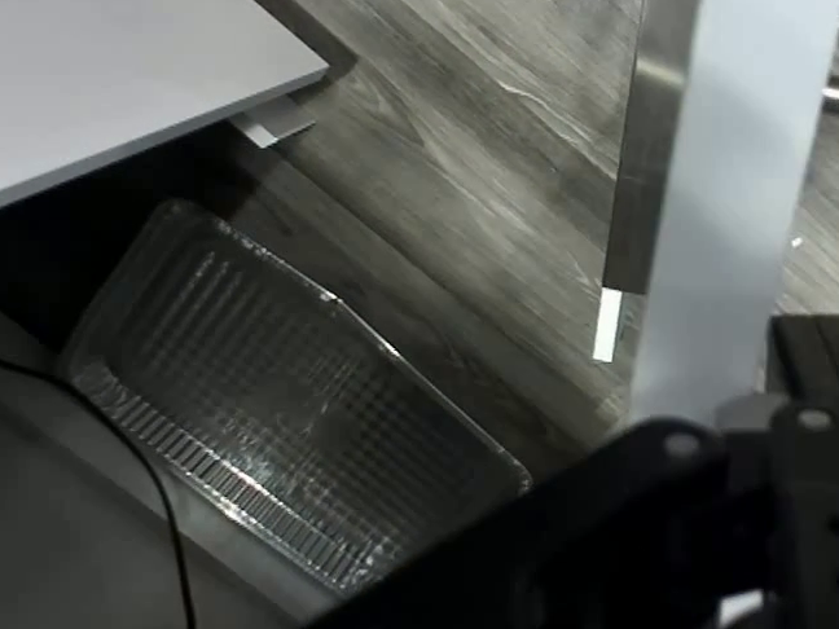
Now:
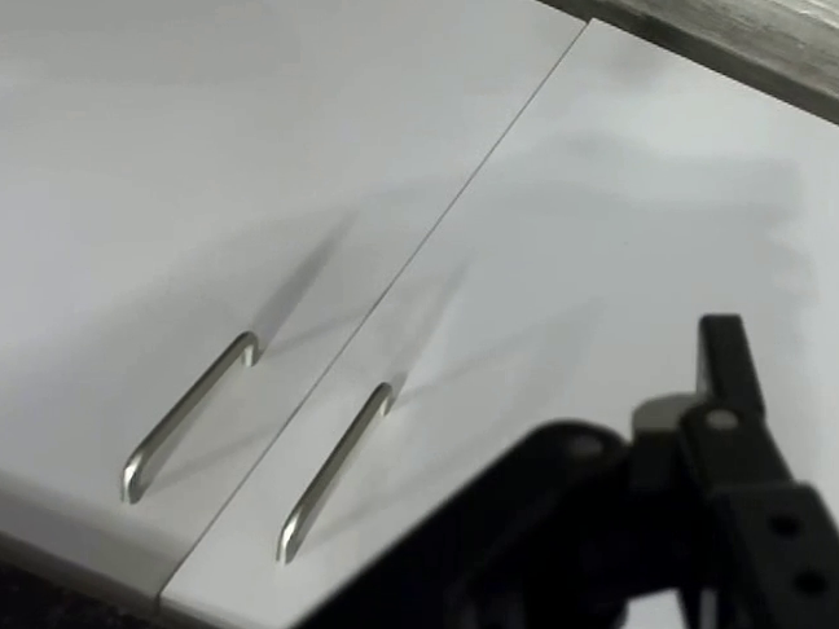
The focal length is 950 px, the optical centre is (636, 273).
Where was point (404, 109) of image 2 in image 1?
[45, 59]
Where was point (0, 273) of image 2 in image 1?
out of view
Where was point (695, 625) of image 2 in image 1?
on the gripper
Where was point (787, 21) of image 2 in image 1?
[547, 141]
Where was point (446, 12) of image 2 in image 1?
out of view
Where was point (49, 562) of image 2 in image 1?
out of view
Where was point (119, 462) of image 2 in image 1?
out of view
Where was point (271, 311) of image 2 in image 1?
out of view
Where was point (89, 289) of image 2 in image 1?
out of view
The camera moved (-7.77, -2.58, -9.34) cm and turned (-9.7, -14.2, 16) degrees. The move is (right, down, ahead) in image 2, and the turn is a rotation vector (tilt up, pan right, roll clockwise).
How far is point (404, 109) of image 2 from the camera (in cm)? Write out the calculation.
In image 1: (45, 59)
Lens distortion: small
With the camera's turn undone = (45, 59) rotated by (9.7, 14.2, -16) degrees = (264, 50)
Parallax in x = 264 − 404 = -140 px
Pixels from centre = 264 − 636 = -372 px
Depth = (focal length × move right − pixels from centre × move ahead) / parallax = (950 × (-7.77) − (-372) × (-9.34)) / (-140) = (-7381.5 − 3474.48) / (-140) = -10855.98 / (-140) = 77.5 cm
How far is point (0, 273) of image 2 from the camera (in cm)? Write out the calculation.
In image 1: out of view, so can't triangulate
Depth ≈ 52.6 cm
